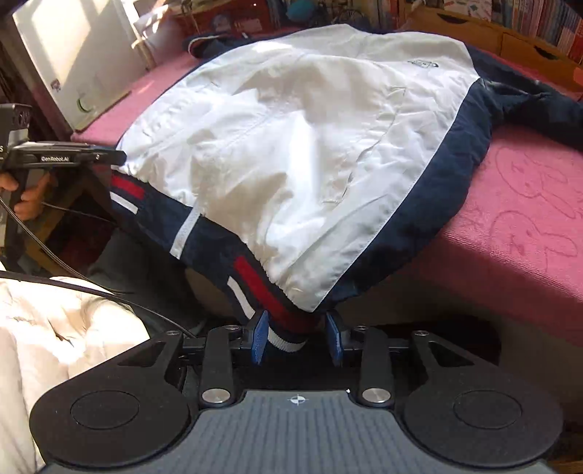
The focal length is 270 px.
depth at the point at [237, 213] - 23 centimeters
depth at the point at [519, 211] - 19 centimeters
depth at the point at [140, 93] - 50 centimeters
